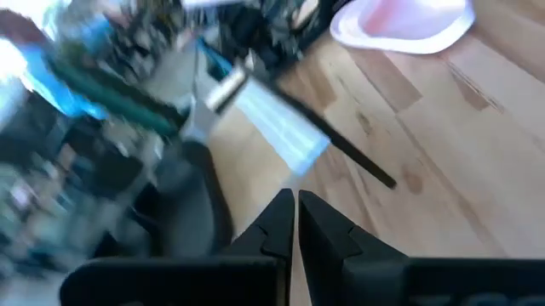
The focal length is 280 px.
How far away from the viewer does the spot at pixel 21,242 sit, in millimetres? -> Approximately 2665 mm.
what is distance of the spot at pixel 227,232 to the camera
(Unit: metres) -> Approximately 0.264 m.
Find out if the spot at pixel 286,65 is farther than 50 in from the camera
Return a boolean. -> False
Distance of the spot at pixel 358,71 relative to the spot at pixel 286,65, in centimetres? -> Approximately 21.9 cm.
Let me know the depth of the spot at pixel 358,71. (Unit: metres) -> Approximately 0.480 m.
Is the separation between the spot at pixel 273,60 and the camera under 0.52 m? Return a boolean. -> False
